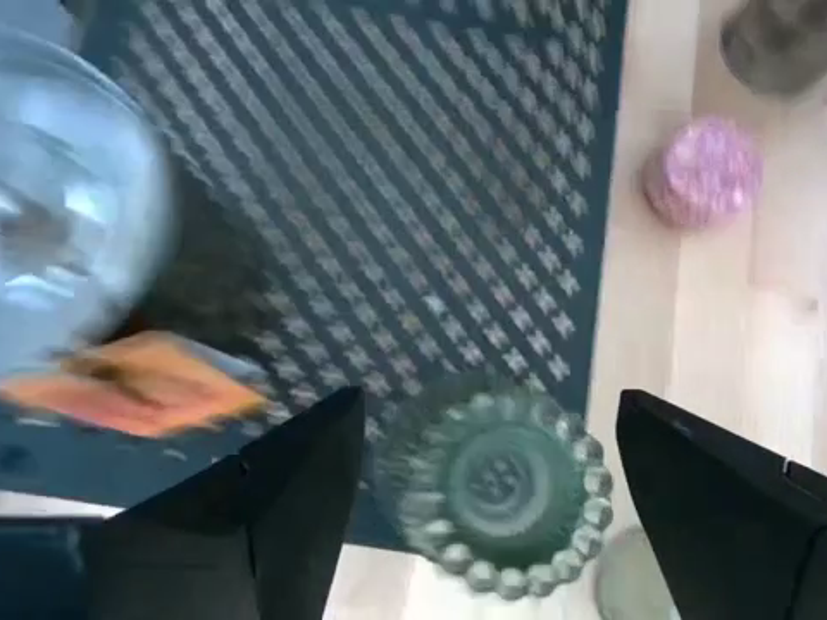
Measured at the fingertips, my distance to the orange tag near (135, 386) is 7.5 cm.
